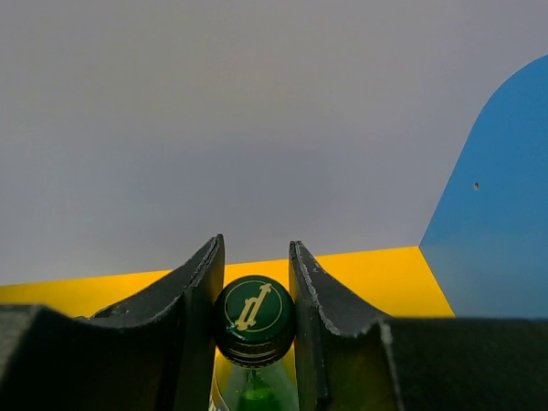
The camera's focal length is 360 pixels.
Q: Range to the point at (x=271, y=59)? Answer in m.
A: approx. 0.246 m
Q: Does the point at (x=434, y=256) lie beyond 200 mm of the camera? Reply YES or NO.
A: YES
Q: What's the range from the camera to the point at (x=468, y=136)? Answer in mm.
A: approx. 315 mm
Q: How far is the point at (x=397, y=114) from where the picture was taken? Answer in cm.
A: approx. 29.1 cm
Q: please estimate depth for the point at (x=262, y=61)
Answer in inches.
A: approx. 9.7 in
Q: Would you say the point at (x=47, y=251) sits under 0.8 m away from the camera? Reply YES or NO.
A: YES
